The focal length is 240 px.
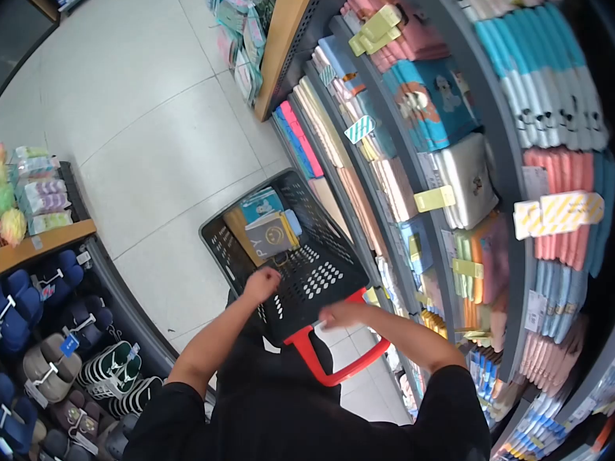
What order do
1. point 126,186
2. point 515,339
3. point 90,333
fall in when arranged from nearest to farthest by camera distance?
point 515,339 < point 90,333 < point 126,186

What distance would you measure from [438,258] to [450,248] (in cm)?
5.0

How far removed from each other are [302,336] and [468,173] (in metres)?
0.637

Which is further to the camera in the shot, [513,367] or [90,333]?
[90,333]

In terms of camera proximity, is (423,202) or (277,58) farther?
(277,58)

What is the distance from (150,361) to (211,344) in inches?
49.59

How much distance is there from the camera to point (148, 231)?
1188 mm

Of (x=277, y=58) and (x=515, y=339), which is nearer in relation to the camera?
(x=515, y=339)

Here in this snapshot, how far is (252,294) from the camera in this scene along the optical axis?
54.6 centimetres

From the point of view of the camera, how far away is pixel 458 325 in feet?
1.791

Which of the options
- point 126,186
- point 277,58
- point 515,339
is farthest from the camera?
point 126,186

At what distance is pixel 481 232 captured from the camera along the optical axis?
40.5 centimetres

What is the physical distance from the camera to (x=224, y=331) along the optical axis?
434mm

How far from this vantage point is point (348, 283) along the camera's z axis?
812 millimetres

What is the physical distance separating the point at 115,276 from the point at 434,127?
1.663 meters

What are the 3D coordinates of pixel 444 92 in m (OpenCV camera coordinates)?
(0.247, -0.249, 0.330)

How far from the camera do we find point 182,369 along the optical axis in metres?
0.325

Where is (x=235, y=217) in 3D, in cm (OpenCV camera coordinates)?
(-35.7, -6.7, 116.8)

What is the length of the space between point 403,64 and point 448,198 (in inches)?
10.11

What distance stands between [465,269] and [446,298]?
0.130 meters

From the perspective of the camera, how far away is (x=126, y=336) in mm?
1090

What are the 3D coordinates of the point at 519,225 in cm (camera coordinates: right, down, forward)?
(26.9, -0.7, 21.9)

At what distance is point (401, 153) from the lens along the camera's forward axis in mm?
444
